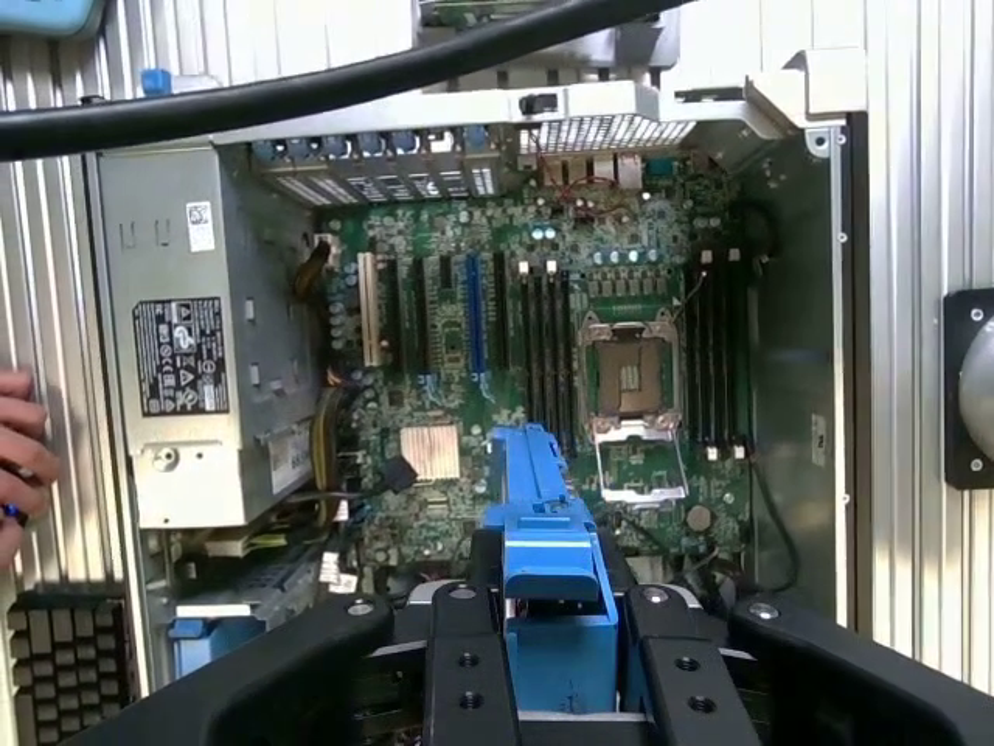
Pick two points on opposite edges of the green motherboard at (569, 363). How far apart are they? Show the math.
Physical size: about 30.0 cm
Edge pixels: (358, 377), (742, 353)
Size in the image = sqrt((742 - 358)^2 + (377 - 353)^2) = 385 px
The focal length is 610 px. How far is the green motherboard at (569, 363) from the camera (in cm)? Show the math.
Distance from the camera = focal length * physical size / size in the image = 610 * 30.0 / 385 = 47.5 cm
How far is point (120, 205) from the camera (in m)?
0.33
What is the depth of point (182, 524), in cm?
34.6
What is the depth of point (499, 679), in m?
0.08
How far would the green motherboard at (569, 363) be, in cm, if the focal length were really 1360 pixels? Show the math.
Distance from the camera = focal length * physical size / size in the image = 1360 * 30.0 / 385 = 106.0 cm
